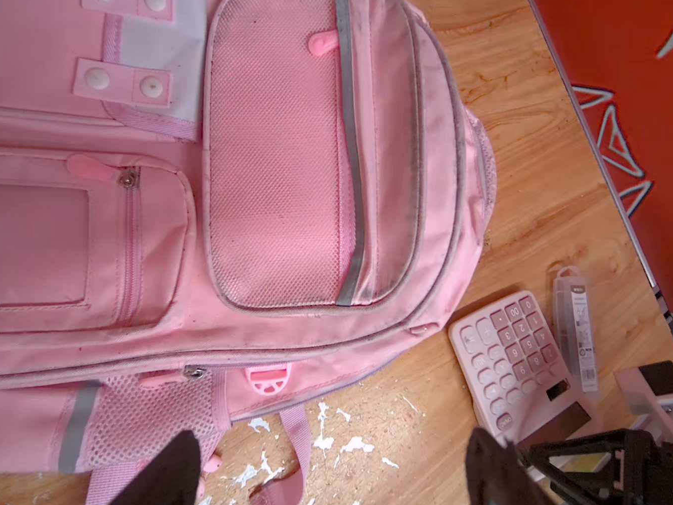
> Give me the depth of the surface at (398,17).
about 23.8cm
> Please tell me whether the surface at (314,179) or the surface at (579,493) is farther from the camera.
the surface at (579,493)
> Please tell me whether the surface at (672,80) or the surface at (296,196) is farther from the camera.
the surface at (672,80)
> Not the pixel distance, the real one: how far is the surface at (77,445) from the surface at (398,17)?
about 31.6cm
> how far is it the surface at (314,179) to the surface at (672,80)
about 52.8cm
